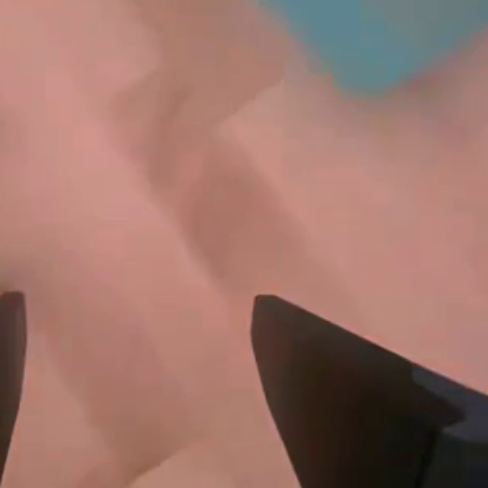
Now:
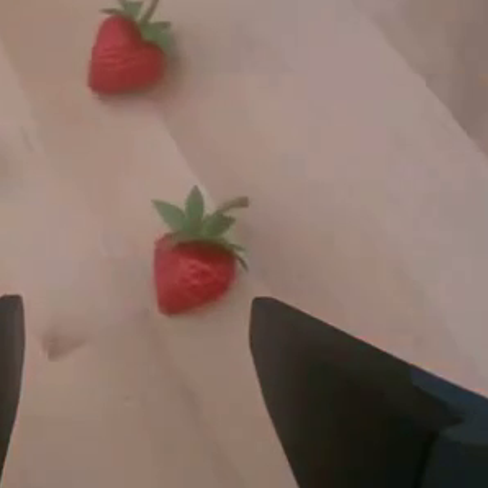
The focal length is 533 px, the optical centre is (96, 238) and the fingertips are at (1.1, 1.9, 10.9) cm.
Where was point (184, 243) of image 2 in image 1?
out of view
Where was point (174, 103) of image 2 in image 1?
out of view
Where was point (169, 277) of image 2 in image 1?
out of view
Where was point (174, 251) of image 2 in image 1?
out of view
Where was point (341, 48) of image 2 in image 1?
[73, 131]
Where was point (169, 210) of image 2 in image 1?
out of view
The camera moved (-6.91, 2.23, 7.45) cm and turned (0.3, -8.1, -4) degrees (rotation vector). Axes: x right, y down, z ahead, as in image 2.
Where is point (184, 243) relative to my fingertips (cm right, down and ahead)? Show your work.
Match in image 1: out of view, so can't triangulate
Estimated depth ≈ 19.7 cm
Right of the camera = (x − centre x) × depth / focal length = (184 − 96) × 19.7 / 533 = 3.3 cm
Down from the camera = (y − centre y) × depth / focal length = (243 − 238) × 19.7 / 533 = 0.2 cm
From the fingertips = (right, down, depth) − fingertips = (3.3, 0.2, 19.7) − (1.1, 1.9, 10.9) = (2.2, -1.7, 8.8) cm
Would closing now pinch that exact spot? no
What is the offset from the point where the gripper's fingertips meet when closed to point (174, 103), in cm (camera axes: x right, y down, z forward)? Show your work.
Match in image 1: out of view, so can't triangulate
Estimated depth ≈ 23.4 cm
Right of the camera = (x − centre x) × depth / focal length = (174 − 96) × 23.4 / 533 = 3.4 cm
Down from the camera = (y − centre y) × depth / focal length = (103 − 238) × 23.4 / 533 = -5.9 cm
From the fingertips = (right, down, depth) − fingertips = (3.4, -5.9, 23.4) − (1.1, 1.9, 10.9) = (2.3, -7.8, 12.5) cm
Would closing now pinch that exact spot? no
